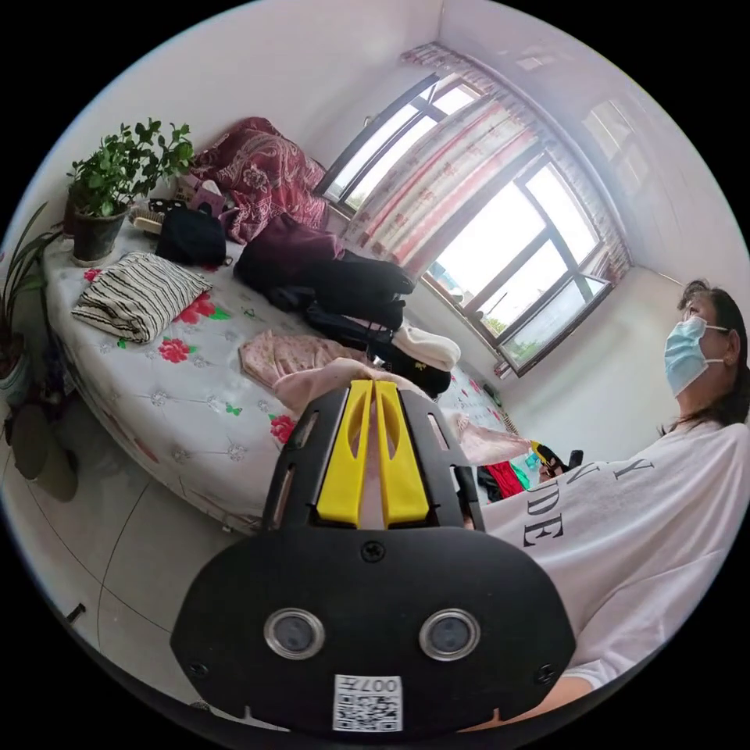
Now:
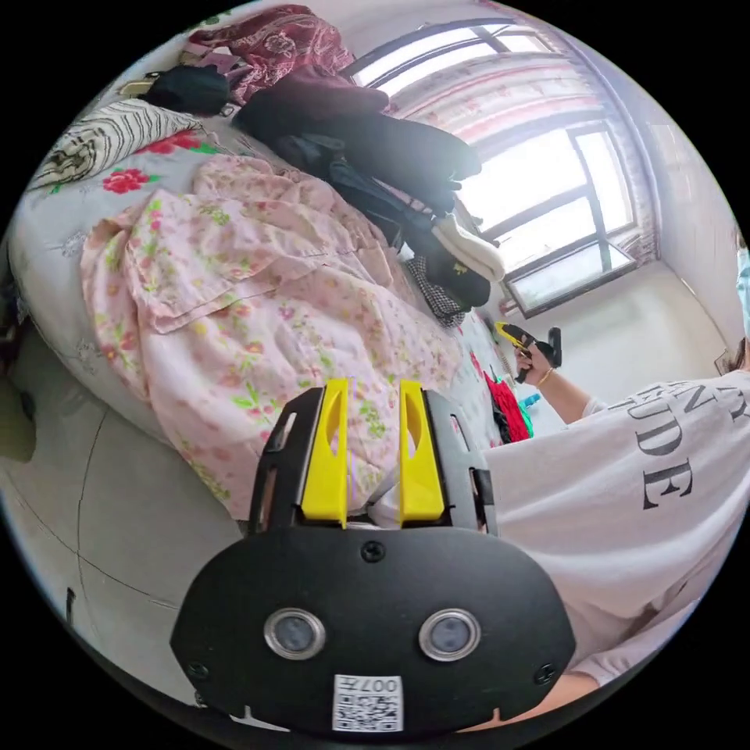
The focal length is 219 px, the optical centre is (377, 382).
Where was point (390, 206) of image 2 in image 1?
[356, 331]
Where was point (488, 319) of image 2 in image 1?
[487, 385]
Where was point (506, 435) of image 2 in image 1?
[495, 496]
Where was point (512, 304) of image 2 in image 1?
[505, 366]
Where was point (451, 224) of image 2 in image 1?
[403, 335]
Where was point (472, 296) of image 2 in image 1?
[436, 385]
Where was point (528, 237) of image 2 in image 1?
[507, 299]
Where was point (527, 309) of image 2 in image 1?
[518, 368]
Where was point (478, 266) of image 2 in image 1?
[432, 361]
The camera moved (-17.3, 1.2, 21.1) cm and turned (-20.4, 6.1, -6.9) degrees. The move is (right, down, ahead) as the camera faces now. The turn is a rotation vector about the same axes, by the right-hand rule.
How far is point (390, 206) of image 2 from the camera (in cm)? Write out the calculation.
Match in image 1: (356, 331)
Lens distortion: too large to triangulate
Estimated depth ≈ 54.4 cm
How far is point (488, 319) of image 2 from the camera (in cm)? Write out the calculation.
Match in image 1: (487, 385)
Lens distortion: too large to triangulate
Estimated depth ≈ 236.8 cm
